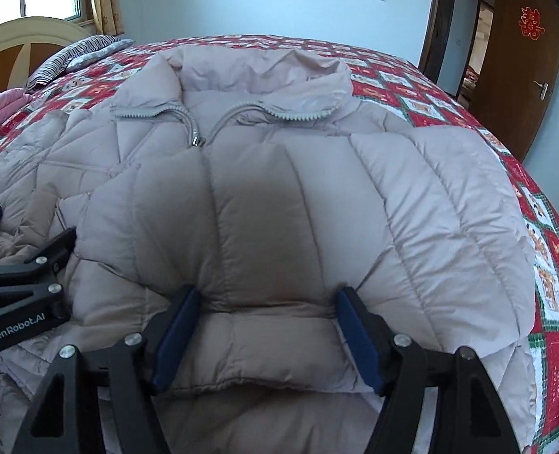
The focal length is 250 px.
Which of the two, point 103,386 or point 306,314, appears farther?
point 306,314

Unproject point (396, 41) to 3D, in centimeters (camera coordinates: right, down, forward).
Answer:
(99.4, -152.0, 142.8)

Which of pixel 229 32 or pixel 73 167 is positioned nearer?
pixel 73 167

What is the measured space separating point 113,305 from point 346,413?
4.24 inches

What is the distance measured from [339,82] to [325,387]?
0.24m

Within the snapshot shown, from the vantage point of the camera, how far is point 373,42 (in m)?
1.48

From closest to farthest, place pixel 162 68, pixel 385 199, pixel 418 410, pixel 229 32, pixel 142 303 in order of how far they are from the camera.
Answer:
pixel 418 410, pixel 142 303, pixel 385 199, pixel 162 68, pixel 229 32

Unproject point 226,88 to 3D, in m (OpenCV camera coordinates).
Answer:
(-0.061, -0.165, 0.255)

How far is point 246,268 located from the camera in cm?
10.6

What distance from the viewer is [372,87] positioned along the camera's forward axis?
0.39 meters

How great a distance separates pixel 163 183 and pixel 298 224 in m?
0.08

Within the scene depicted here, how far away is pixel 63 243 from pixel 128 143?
109 millimetres

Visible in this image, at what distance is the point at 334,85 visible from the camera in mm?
203

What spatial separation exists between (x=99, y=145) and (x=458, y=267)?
273 mm

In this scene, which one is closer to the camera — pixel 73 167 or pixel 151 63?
pixel 73 167

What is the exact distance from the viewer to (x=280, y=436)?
0.07 m

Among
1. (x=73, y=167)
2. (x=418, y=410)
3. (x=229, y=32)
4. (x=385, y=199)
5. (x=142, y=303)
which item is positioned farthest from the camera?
(x=229, y=32)

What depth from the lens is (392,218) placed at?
117mm

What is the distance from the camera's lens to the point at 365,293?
0.353 feet

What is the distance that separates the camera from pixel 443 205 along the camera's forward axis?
0.11 m

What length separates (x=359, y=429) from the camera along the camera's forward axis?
0.214ft

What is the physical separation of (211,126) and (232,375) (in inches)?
7.73

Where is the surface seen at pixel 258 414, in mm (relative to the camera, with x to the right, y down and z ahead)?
(-7, 71, 73)
